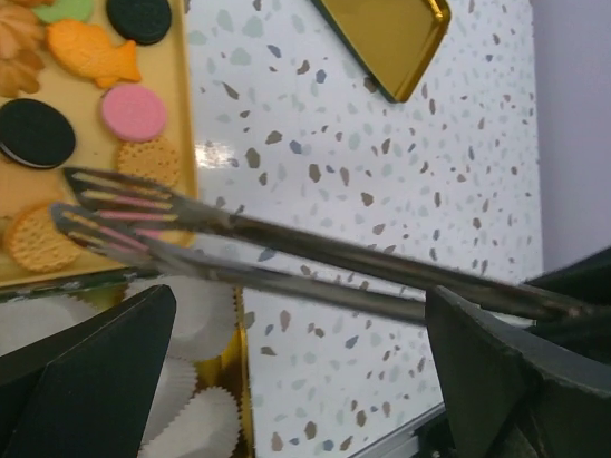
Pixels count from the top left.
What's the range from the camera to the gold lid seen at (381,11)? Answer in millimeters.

488 millimeters

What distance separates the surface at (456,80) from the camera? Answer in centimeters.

58.0 centimeters

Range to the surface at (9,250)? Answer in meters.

0.266 meters

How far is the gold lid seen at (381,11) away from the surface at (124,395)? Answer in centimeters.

49.4 centimeters

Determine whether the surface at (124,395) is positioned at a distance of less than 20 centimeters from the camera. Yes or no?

yes

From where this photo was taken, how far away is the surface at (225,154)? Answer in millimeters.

378 millimeters

